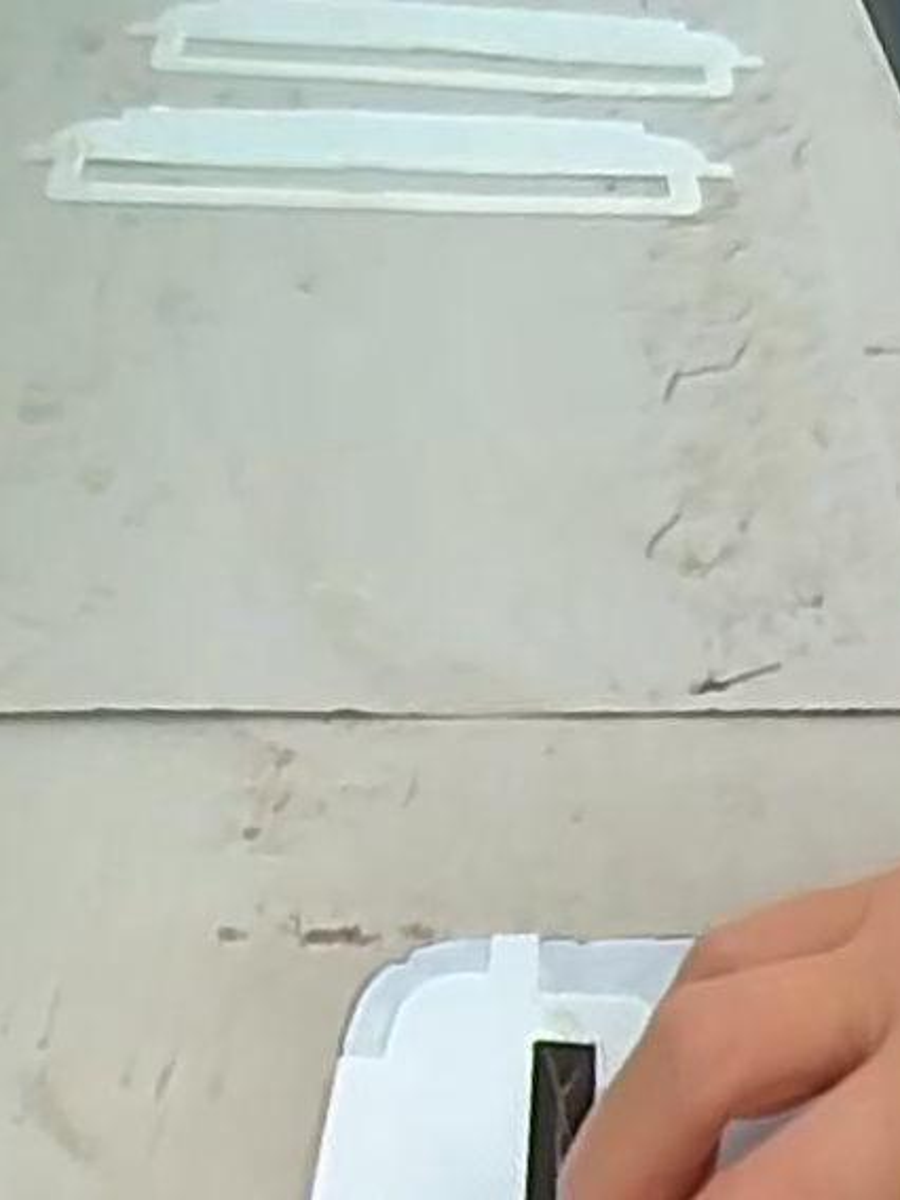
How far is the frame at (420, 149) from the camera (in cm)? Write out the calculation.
Endpoints: (32, 149), (731, 172)
Physical size ≈ 19.8 cm
Size in the image = √((731 − 32)² + (172 − 149)²) = 699 px
Focal length ≈ 1540 px
Distance = focal length × physical size ÷ size in the image = 1540 × 19.8 ÷ 699 = 43.6 cm
